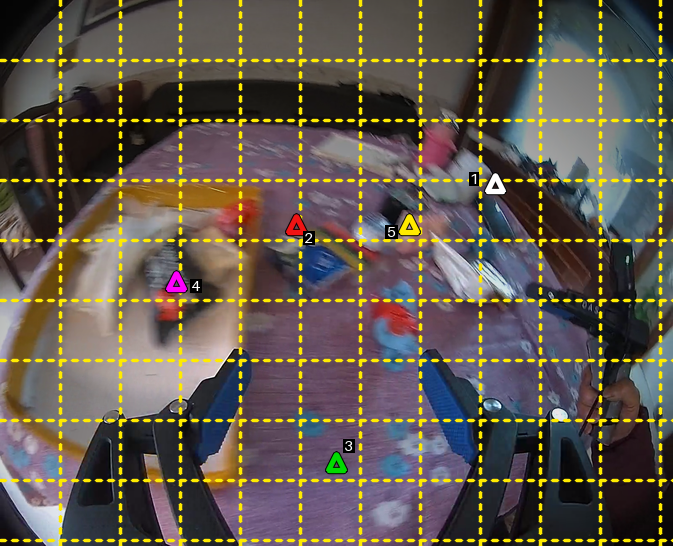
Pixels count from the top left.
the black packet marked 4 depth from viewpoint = 19 cm
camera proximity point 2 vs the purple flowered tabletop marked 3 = the purple flowered tabletop marked 3
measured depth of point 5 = 31 cm
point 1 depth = 108 cm
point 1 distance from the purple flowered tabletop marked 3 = 140 cm
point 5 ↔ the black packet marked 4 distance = 26 cm
